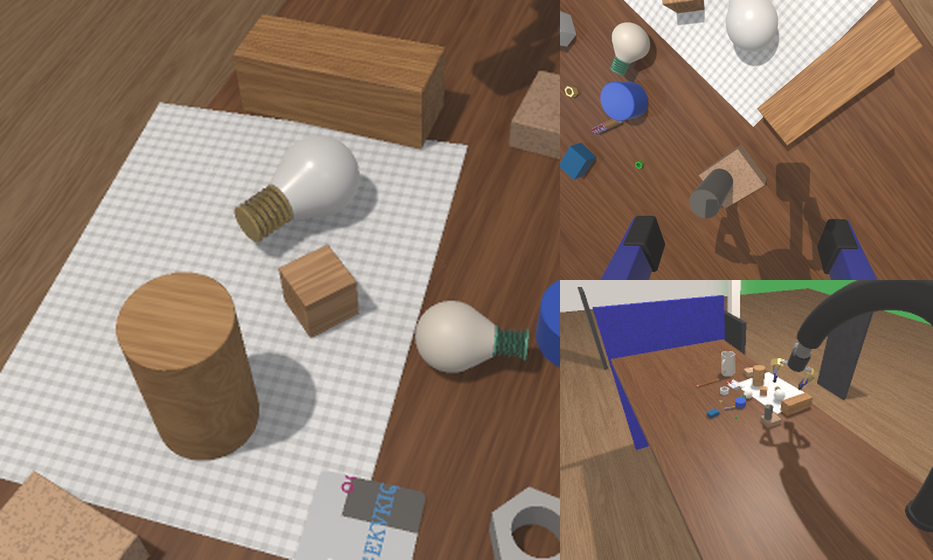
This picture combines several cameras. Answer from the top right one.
Which is nearer the gripper, the nut at pixel (638, 165) or the cylinder at pixel (711, 194)?
[A] the nut
[B] the cylinder
B
The block at pixel (841, 73) right of the gripper?
[A] No
[B] Yes
B
find the forward offset of the box at pixel (739, 173) from the fingertips along the tool axis
[A] 4.8 inches
[B] 1.0 inches
[C] 0.5 inches
[D] 2.2 inches
A
Are the jaws nearer the bulb at pixel (751, 24) or the battery?
[A] the battery
[B] the bulb
B
Which side of the fingers is the box at pixel (739, 173) on, and how far over (inches)?
0.2 inches left
how much further does the gripper need to advance to be level with the block at pixel (841, 73)
[A] 1.1 inches
[B] 0.5 inches
[C] 4.6 inches
[D] 2.3 inches
C
